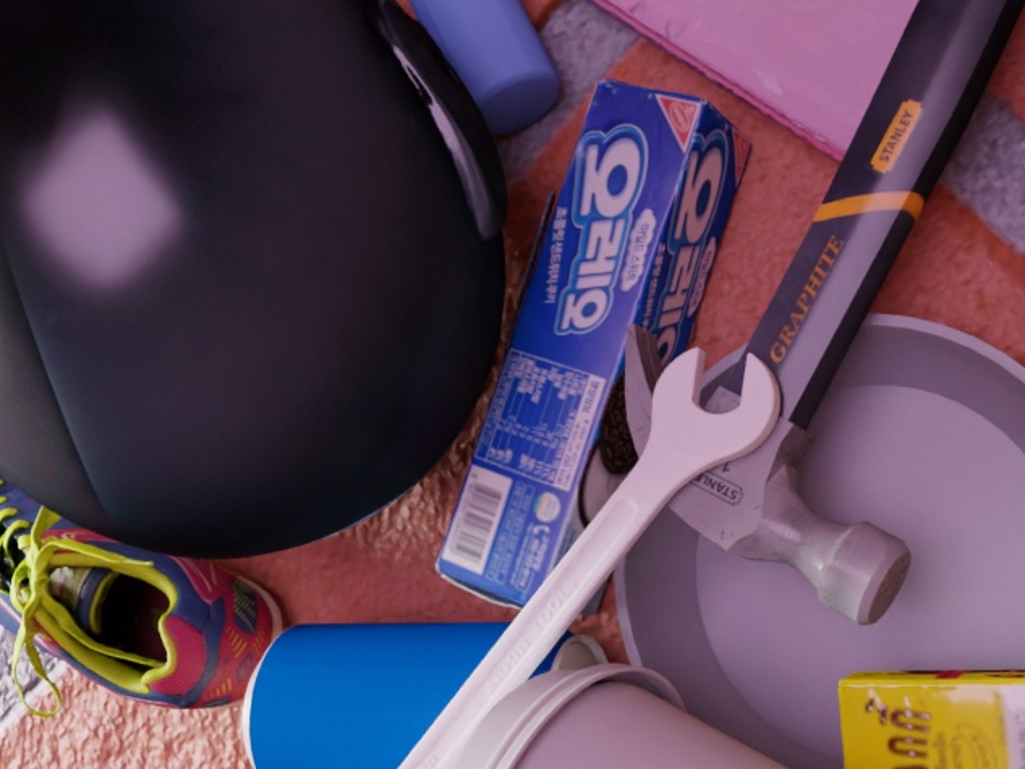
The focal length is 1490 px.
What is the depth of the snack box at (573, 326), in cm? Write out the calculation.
Opposite edges: (674, 93), (516, 606)
Physical span ~ 23.1 cm
Apparent span = sqrt((674 - 516)**2 + (606 - 93)**2) = 537 px
Distance from the camera = focal length * physical span / apparent span = 1490 * 23.1 / 537 = 64.1 cm
